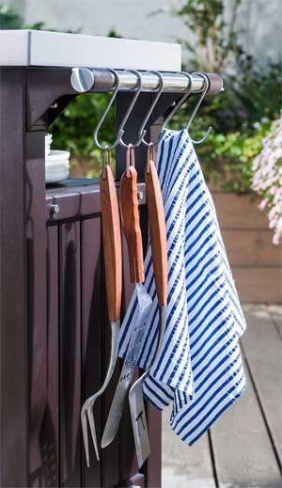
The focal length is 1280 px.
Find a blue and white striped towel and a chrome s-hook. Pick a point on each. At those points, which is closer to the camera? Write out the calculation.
Blue and white striped towel: at (190, 302), depth ≈ 175.9 cm
Chrome s-hook: at (105, 115), depth ≈ 159.2 cm
Compare the depths: 159.2 < 175.9
Closer: chrome s-hook
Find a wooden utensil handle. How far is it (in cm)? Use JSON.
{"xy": [111, 244], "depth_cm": 162.0}
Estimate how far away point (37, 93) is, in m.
1.60
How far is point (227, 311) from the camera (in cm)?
174.3
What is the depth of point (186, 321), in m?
1.72
